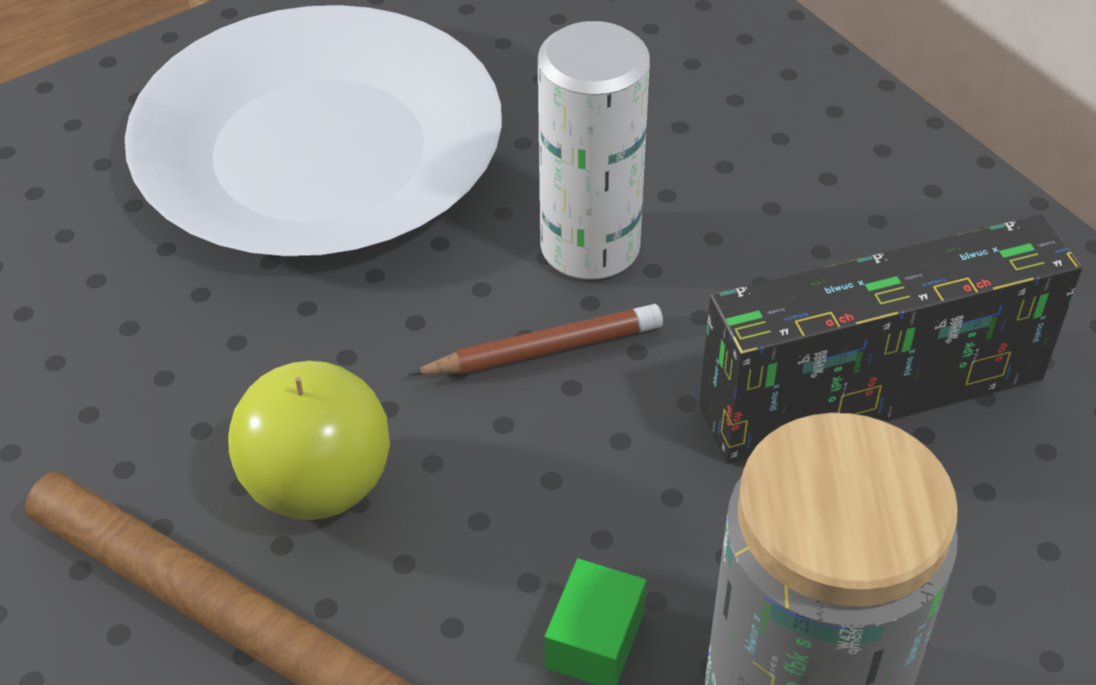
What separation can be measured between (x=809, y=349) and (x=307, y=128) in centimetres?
34.9

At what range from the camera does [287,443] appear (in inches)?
27.75

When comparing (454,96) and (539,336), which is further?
(454,96)

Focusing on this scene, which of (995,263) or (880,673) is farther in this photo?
(995,263)

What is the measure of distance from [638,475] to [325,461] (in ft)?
0.50

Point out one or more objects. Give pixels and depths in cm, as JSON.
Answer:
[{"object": "plate", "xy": [312, 130], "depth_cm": 92.4}, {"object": "can", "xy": [592, 147], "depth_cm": 77.6}]

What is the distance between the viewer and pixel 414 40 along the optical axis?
953 mm

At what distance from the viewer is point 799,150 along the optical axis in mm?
916

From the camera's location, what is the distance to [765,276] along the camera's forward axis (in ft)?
2.80

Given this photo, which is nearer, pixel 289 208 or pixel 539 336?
pixel 539 336

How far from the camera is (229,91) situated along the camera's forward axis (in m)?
0.94

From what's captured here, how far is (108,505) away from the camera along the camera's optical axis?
0.73 meters

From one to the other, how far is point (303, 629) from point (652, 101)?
40.5 cm

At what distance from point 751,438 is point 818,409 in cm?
3.4

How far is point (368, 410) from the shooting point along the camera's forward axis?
2.375ft

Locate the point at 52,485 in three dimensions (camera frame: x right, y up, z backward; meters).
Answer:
(-0.225, -0.065, -0.734)

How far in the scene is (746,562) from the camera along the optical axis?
574mm

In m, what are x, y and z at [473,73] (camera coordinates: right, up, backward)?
(-0.043, 0.155, -0.929)
